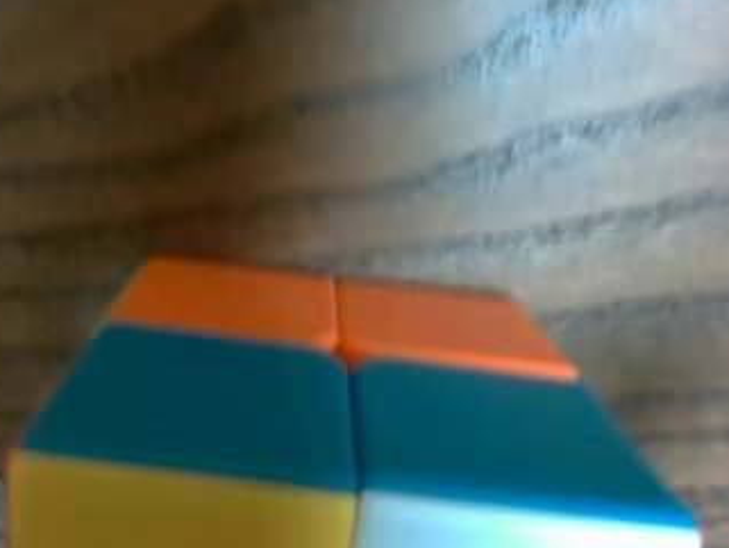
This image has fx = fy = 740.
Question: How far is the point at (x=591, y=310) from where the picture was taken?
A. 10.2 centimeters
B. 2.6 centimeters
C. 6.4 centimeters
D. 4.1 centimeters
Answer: A

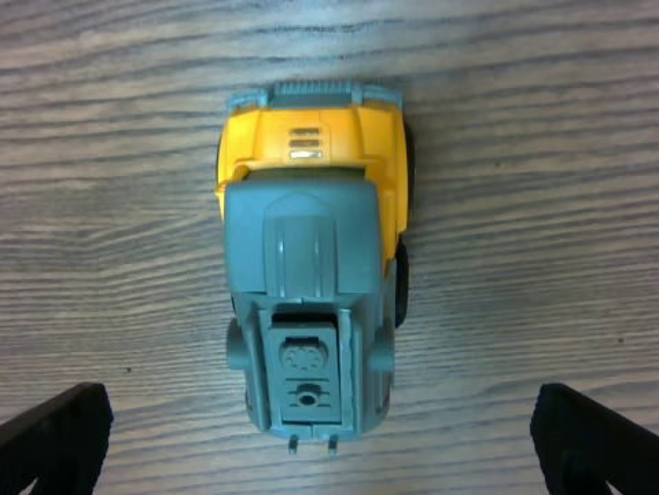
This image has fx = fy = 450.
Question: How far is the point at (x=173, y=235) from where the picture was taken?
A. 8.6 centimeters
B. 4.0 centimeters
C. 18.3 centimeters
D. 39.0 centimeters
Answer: C

